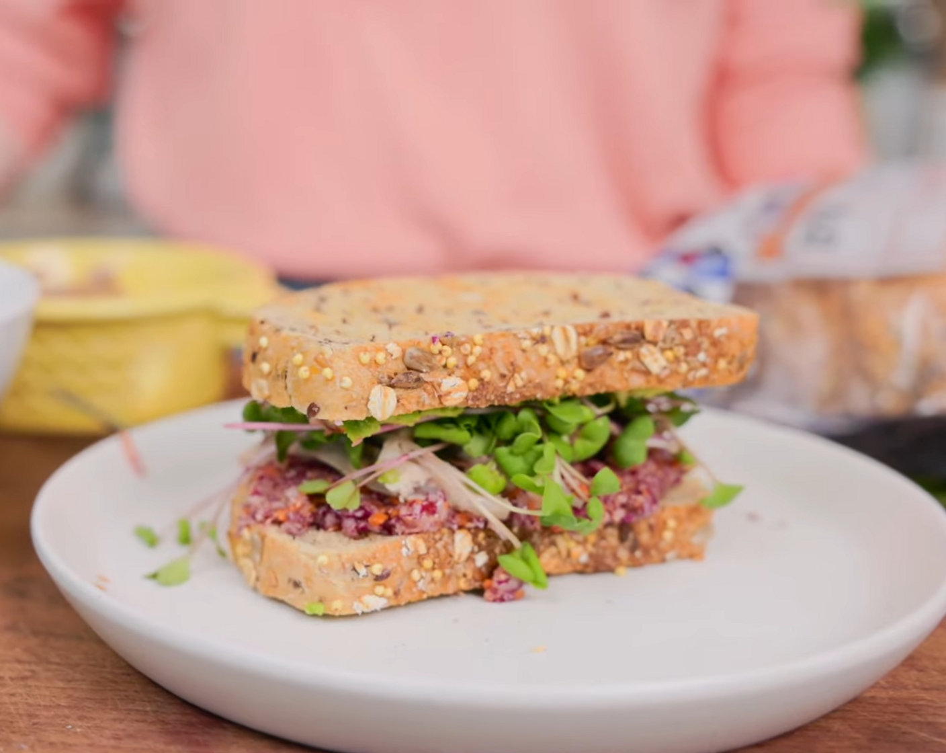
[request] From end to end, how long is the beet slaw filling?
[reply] 10.3 centimetres
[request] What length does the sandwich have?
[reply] 12.1 centimetres
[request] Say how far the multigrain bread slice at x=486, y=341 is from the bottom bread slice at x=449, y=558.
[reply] 5.1 centimetres
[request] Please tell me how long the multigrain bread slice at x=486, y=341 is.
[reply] 12.1 centimetres
